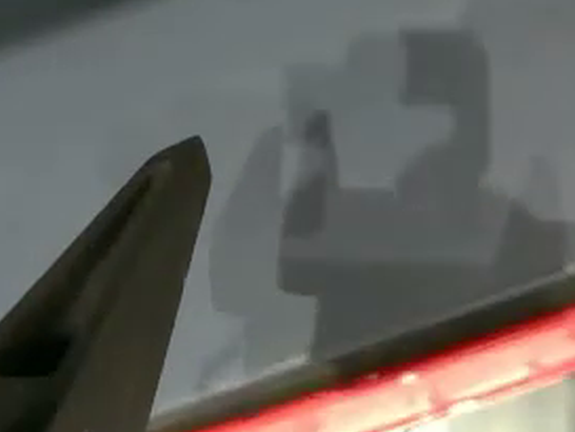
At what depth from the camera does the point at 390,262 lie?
210mm

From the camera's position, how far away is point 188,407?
0.717 feet

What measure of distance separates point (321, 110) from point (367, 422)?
0.098 metres

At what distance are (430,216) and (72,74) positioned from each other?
0.131 m

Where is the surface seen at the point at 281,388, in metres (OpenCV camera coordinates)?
(-0.001, 0.051, 0.213)

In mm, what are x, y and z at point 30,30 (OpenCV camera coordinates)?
(-86, -64, 259)

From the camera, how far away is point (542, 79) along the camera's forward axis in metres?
0.208

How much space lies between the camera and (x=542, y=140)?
0.671ft

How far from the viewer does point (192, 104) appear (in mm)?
238

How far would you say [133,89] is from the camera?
244mm

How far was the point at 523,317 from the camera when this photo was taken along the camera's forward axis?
0.199 meters

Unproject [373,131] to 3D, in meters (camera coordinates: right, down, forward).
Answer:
(0.028, -0.027, 0.220)

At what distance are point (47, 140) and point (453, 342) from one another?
0.149 metres

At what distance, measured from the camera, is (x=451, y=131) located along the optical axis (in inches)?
8.38

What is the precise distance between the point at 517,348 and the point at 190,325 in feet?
0.325

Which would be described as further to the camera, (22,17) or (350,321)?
(22,17)

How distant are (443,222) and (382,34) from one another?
0.066 m

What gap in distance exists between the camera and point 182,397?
21.9 cm
